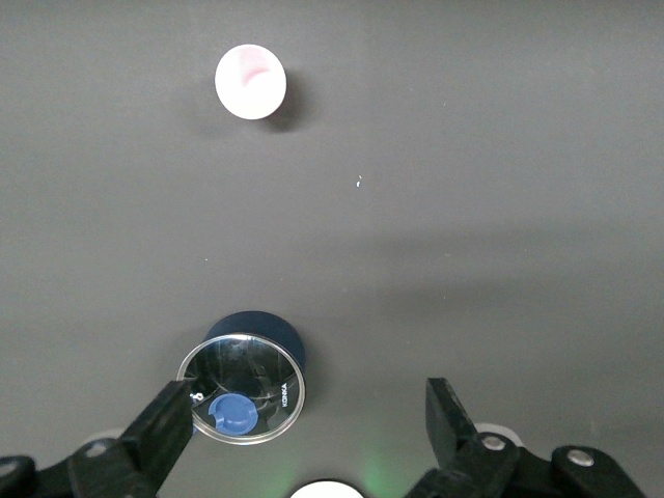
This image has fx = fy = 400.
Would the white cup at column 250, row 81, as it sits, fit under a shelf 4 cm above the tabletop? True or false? false
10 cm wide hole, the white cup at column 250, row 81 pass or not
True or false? true
